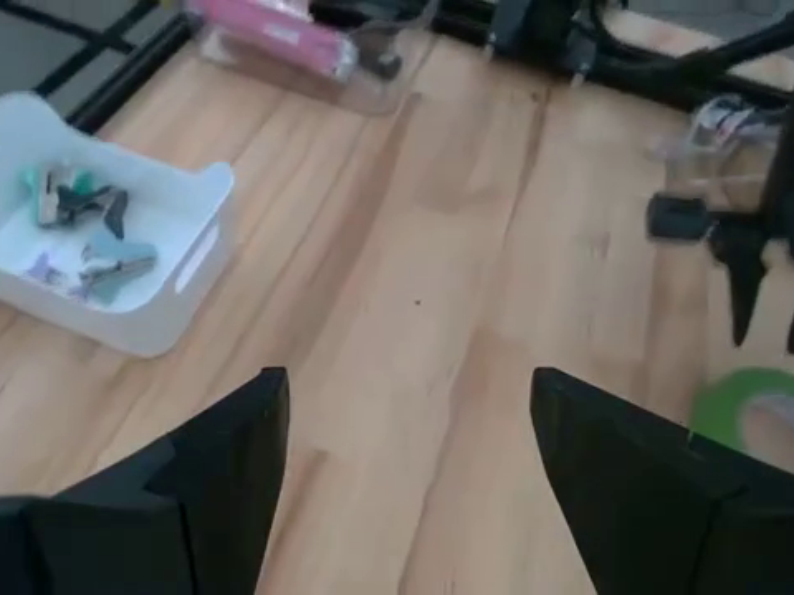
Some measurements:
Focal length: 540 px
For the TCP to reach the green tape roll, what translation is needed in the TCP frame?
257 mm right, 145 mm down and 250 mm forward to get there.
